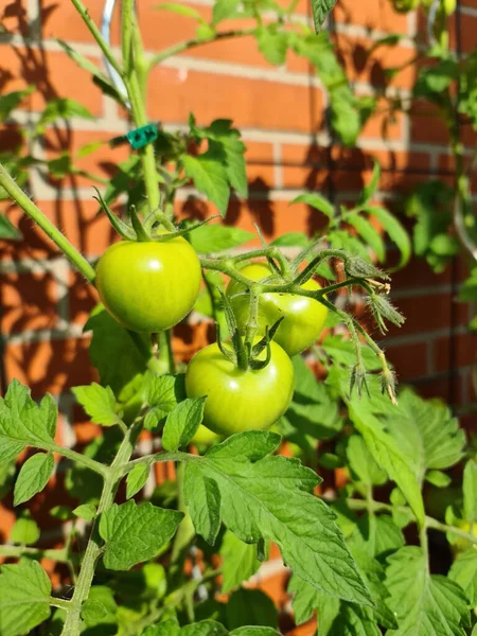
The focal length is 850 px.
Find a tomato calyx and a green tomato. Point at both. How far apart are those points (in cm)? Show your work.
Tomato calyx: pixel (246, 342), depth ≈ 42.2 cm
Green tomato: pixel (240, 390), depth ≈ 42.4 cm
Offset in the image plane ≈ 2.4 cm
Depth offset = 42.4 − 42.2 = 0.2 cm
Distance = √(offset in the image plane² + depth offset²) = √(2.4² + 0.2²) = 2.4 cm
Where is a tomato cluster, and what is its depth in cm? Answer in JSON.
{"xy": [211, 370], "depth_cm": 42.9}
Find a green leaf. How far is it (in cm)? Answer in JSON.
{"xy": [281, 512], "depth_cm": 39.0}
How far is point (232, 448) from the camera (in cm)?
40.5
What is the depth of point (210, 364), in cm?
43.2
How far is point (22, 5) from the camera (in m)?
0.635
